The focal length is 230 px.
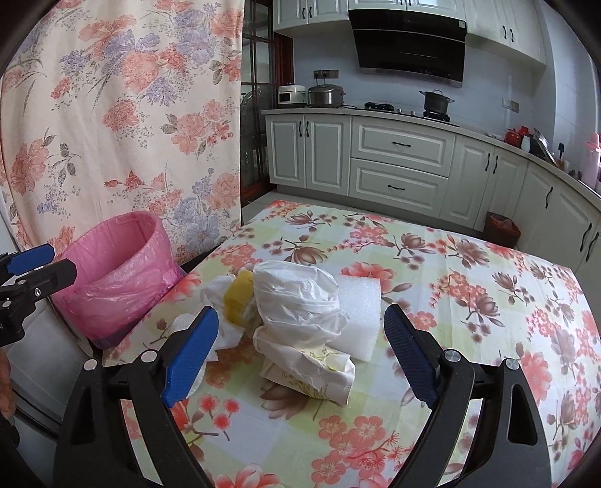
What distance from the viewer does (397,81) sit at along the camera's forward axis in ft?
4.861

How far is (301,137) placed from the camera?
170.6 cm

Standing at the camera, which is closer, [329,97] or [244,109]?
[329,97]

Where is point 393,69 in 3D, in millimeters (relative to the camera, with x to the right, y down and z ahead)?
(769, -1495, 1396)

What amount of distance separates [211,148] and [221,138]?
50 millimetres

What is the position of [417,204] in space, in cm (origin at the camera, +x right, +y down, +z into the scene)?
(85.0, -32.4, 153.1)

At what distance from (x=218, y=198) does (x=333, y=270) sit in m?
0.482

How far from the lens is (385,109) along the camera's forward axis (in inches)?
57.13

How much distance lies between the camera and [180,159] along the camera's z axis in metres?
0.504

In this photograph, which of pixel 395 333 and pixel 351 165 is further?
pixel 351 165

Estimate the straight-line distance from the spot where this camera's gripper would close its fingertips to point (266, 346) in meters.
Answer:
0.067

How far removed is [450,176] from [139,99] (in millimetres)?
1689

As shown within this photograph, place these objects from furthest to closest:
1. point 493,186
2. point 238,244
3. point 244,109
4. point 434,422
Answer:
point 244,109 > point 493,186 > point 238,244 > point 434,422

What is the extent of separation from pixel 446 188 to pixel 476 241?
1.241 metres

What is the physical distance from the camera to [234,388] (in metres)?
0.194

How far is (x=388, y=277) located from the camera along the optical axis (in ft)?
1.031

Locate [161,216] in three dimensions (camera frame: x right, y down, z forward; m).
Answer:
(-0.345, -0.078, 0.493)

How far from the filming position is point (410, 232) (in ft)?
1.340

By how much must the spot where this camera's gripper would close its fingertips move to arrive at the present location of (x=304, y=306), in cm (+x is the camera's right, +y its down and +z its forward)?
(0.1, 0.4, 2.8)

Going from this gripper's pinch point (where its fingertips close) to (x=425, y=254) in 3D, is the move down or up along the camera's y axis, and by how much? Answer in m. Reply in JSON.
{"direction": "up", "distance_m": 0.026}

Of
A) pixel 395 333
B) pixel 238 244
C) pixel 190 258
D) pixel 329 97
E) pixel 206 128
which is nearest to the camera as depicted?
pixel 395 333

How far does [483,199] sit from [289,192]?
1629 mm

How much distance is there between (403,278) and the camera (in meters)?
0.311

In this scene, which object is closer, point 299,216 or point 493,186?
point 299,216

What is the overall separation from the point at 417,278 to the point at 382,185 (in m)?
1.454

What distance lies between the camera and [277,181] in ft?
6.775

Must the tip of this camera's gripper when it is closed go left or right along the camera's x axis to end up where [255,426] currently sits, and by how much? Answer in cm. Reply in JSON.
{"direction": "left", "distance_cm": 4.3}
